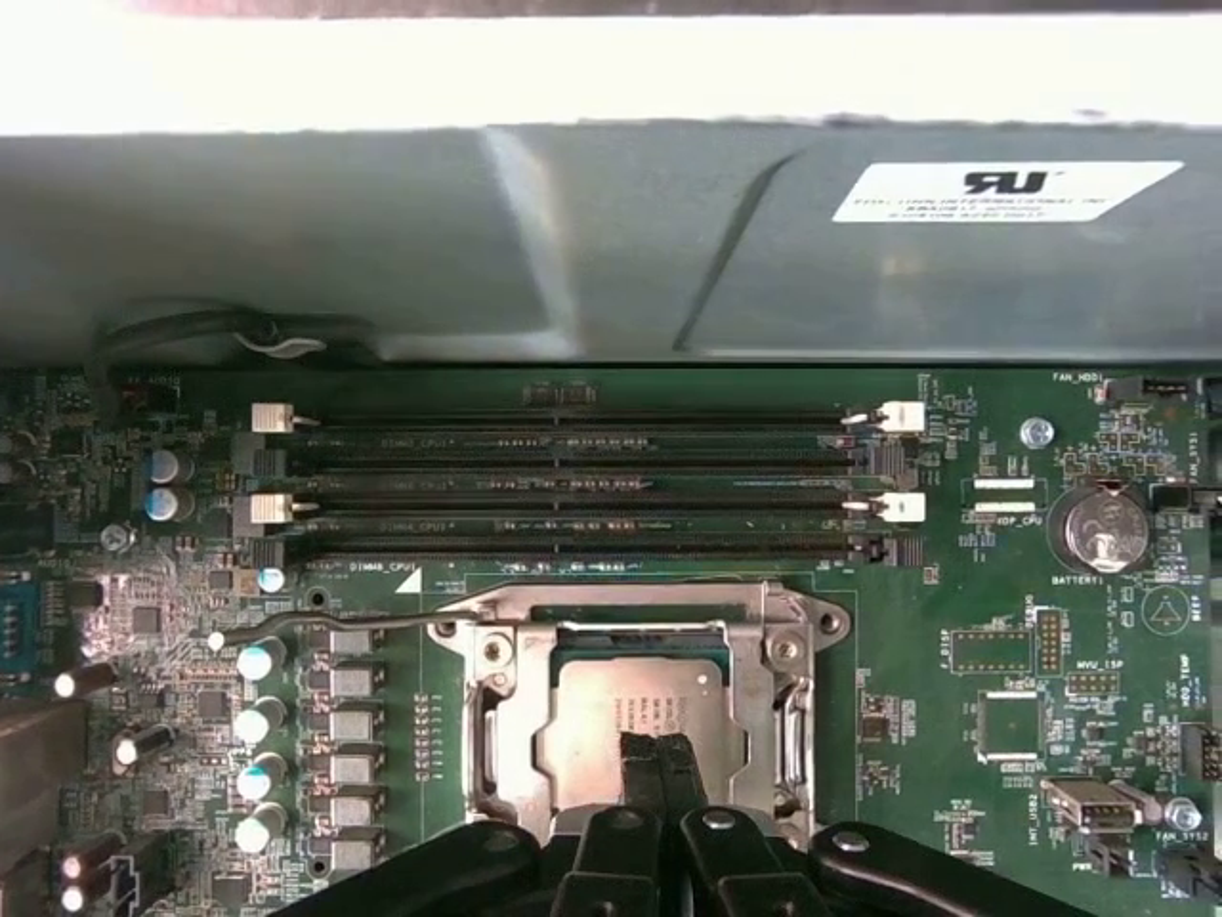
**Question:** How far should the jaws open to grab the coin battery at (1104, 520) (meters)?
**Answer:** 0.023

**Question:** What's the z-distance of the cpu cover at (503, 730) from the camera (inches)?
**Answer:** 7.0

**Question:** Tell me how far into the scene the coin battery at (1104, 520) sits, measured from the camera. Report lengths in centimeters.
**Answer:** 18.0

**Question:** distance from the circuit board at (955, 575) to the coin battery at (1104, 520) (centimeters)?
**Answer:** 3.7

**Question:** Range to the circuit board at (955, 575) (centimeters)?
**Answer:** 18.6

